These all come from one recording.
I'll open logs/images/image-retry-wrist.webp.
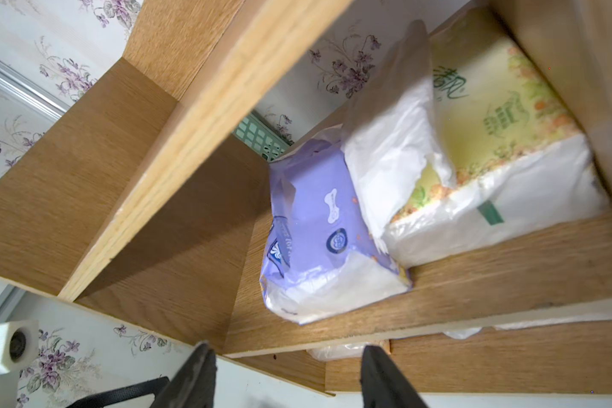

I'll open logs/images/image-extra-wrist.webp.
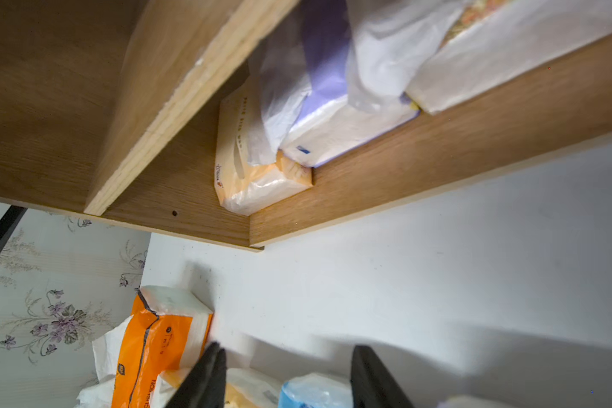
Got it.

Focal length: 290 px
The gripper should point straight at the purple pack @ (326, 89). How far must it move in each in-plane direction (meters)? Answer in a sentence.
Jog 0.026 m to the right and 0.065 m up.
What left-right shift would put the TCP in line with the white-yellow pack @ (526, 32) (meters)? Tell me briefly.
Looks like 0.107 m to the right.
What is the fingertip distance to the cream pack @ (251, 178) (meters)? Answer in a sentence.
That's about 0.175 m.
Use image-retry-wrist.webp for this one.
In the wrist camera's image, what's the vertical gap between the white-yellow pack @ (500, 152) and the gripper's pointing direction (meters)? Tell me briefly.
Target offset 0.050 m up.
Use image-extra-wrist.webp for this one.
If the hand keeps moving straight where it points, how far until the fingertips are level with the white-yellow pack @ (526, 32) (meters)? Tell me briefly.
0.081 m.
